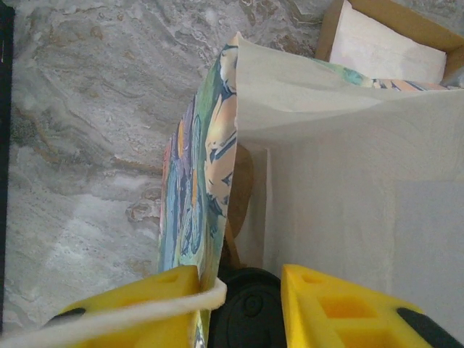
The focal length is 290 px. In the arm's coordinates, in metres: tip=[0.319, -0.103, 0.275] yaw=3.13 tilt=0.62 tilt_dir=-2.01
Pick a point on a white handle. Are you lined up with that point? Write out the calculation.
White handle: pixel (90, 326)
Going straight down, the gripper lands at: (178, 226)
Error right in the picture ~ -0.039 m
Error up in the picture ~ 0.001 m
Picture right, in the arm's axes = (cos(yaw), sin(yaw)) = (cos(3.13), sin(3.13)) = (-1.000, 0.012)
Picture up, in the arm's axes = (-sin(yaw), cos(yaw)) = (-0.012, -1.000)
Move = error right * picture right + error up * picture up = -0.039 * (-1.000, 0.012) + 0.001 * (-0.012, -1.000) = (0.039, -0.001) m
Goal = tip + move = (0.319, -0.103) + (0.039, -0.001) = (0.358, -0.104) m
Distance to move = sqrt(0.039**2 + (-0.001)**2) = 0.039 m
Lined up (within 0.02 m)? 0.039 >= 0.02, so no
